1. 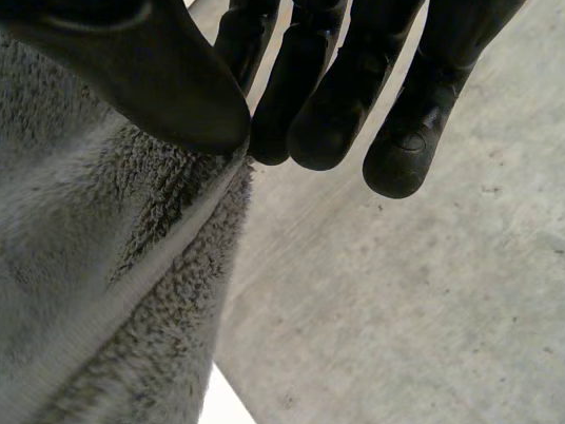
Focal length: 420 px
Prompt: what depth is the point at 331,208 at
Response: 77.3 centimetres

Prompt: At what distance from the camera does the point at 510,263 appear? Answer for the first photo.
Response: 66.5 centimetres

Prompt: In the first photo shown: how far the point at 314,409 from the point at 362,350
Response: 13.2 centimetres

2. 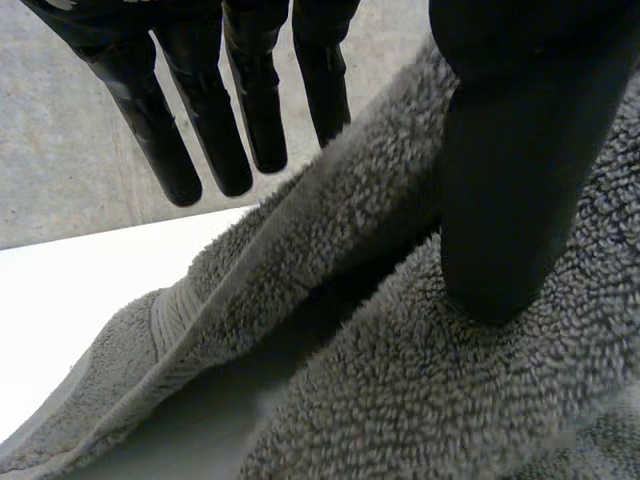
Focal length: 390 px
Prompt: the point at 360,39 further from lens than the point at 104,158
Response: Yep

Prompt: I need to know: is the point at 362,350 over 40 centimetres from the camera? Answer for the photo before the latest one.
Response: Yep

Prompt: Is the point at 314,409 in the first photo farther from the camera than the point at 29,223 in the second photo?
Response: Yep

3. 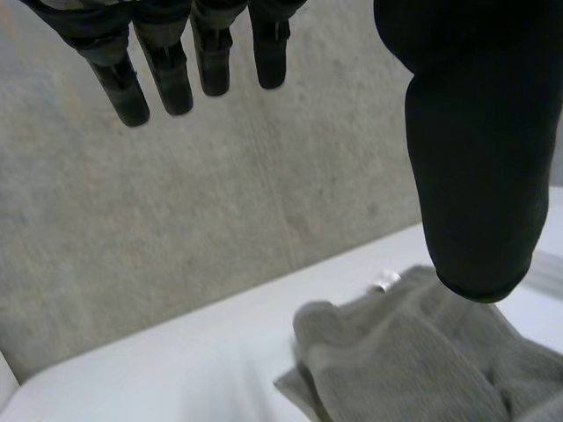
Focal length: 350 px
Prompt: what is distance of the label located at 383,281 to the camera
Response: 61.5 centimetres

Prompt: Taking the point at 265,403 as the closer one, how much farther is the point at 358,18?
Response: 28.2 centimetres

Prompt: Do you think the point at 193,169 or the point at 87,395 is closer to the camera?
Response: The point at 87,395

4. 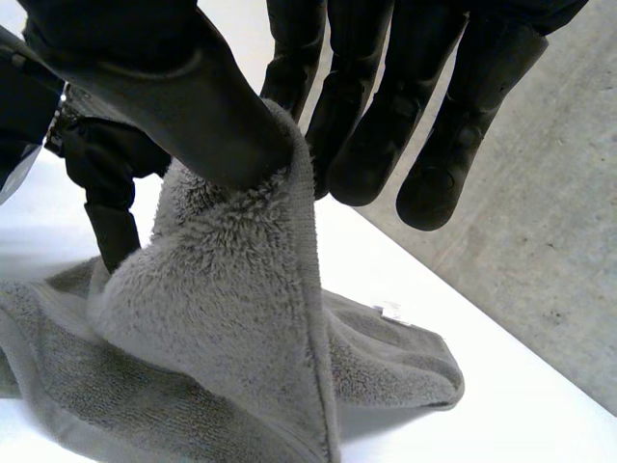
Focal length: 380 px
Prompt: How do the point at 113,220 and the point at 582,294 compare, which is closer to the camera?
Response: The point at 113,220

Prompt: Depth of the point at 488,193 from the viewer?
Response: 69.9 centimetres

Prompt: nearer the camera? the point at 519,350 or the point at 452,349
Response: The point at 452,349

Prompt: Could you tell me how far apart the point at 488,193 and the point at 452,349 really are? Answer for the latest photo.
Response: 31.0 centimetres

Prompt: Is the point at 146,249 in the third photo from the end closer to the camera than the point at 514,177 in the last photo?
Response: Yep

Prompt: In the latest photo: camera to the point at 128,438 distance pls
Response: 23.3 centimetres

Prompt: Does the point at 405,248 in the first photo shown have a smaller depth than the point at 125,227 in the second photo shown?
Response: Nope

